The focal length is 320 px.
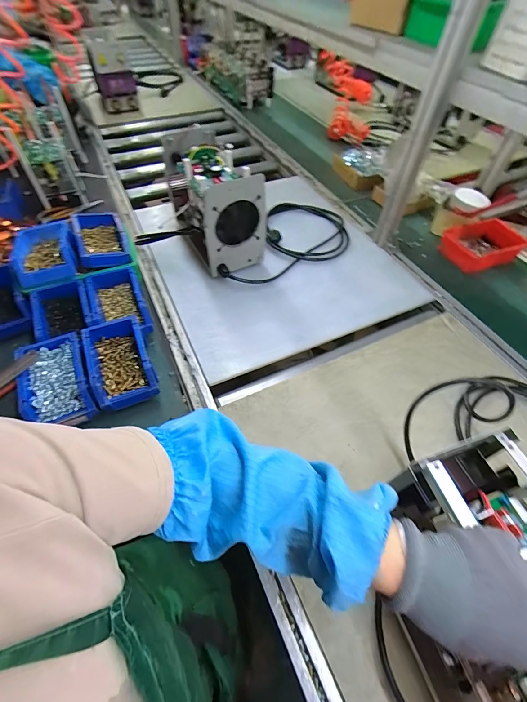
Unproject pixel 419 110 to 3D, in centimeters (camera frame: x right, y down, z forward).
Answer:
(32.6, -50.3, 66.9)

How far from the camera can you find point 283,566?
27.5 cm

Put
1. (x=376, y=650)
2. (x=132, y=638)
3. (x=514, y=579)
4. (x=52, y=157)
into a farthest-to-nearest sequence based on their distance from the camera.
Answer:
(x=52, y=157) → (x=376, y=650) → (x=514, y=579) → (x=132, y=638)

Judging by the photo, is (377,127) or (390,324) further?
(377,127)

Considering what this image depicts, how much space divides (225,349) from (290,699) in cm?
95.1

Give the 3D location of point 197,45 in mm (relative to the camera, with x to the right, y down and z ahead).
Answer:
(-368, -1698, 1775)

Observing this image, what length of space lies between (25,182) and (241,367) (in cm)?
108.5

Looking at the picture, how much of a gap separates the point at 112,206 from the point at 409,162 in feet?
2.81

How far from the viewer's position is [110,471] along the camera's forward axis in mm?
210

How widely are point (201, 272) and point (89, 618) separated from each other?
2.544 feet

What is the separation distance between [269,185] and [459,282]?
2.312 feet

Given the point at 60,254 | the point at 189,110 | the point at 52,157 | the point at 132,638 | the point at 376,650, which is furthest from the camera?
the point at 189,110

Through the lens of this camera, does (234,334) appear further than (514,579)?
Yes

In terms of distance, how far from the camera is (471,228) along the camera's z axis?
910mm

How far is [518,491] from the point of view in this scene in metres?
0.34

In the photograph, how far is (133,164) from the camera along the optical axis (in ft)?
4.58

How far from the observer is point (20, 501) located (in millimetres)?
159

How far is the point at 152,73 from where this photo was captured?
2.03 meters

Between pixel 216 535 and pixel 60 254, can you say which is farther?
pixel 60 254

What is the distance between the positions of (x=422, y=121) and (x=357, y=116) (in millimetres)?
1073

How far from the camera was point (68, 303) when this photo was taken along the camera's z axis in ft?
2.25

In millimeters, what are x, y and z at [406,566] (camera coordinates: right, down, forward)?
(106, 160, 238)

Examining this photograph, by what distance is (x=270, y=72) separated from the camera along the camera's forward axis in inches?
57.48
